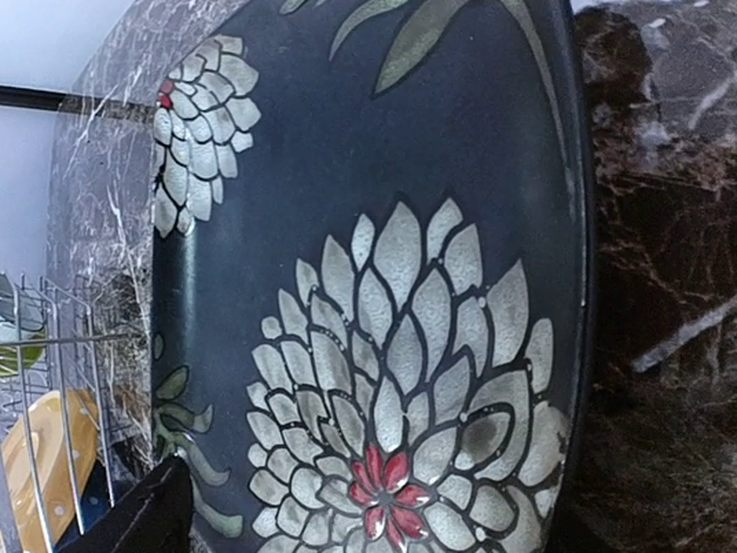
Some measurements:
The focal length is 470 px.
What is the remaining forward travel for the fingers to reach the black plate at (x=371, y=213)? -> approximately 1.8in
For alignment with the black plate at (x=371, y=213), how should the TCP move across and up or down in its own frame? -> right by 0.3in; up by 1.7in
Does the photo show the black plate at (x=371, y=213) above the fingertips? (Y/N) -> Y
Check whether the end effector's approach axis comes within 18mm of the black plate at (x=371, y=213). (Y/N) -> N
